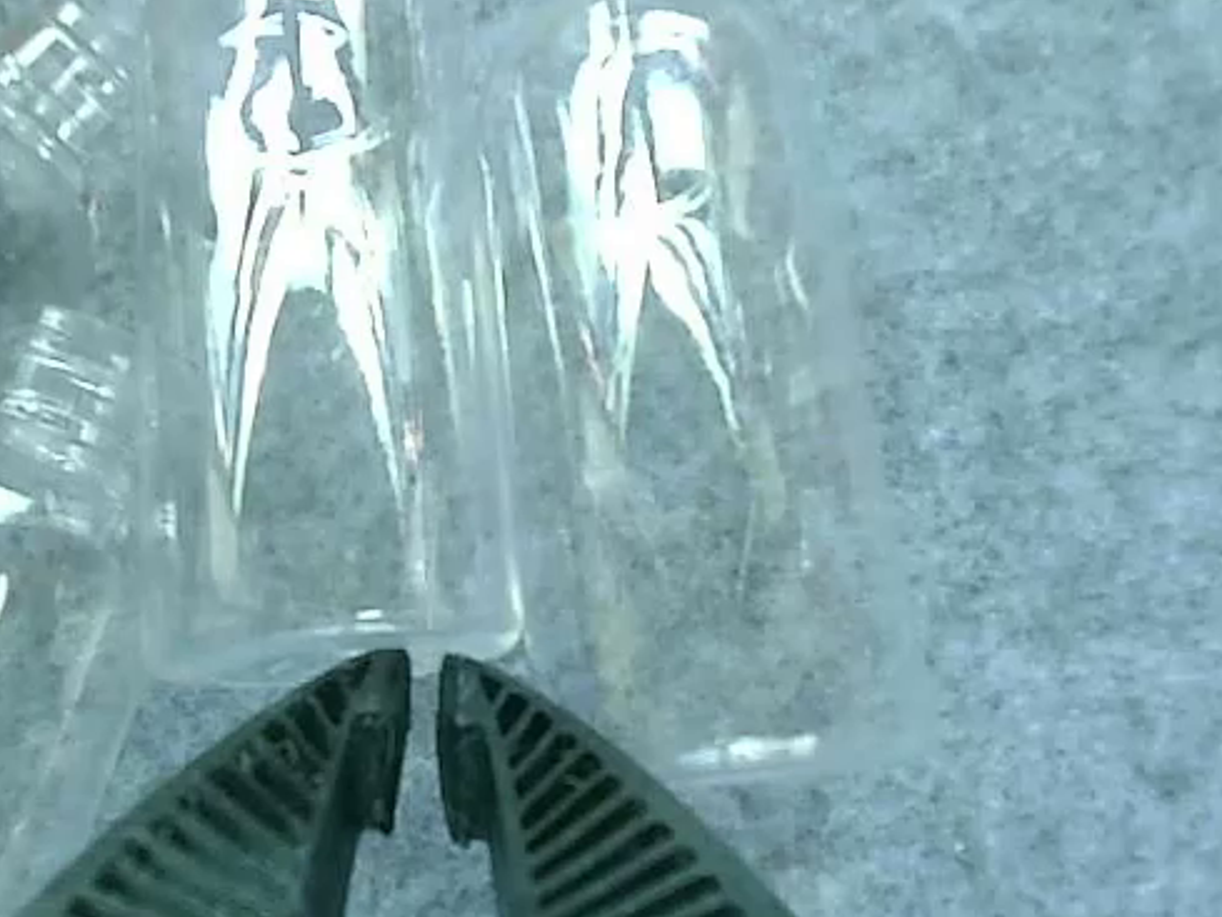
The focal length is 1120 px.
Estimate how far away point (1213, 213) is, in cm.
15.2
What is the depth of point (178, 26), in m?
0.173
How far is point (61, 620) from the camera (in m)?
0.152
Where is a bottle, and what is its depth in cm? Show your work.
Pixel: (333, 470)
Edge pixels: (159, 280), (476, 272)
Span in pixels = √((476 − 159)² + (280 − 272)²) = 317 px
Physical span ≈ 4.6 cm
Depth = focal length × physical span ÷ span in pixels = 1120 × 4.6 ÷ 317 = 16.3 cm
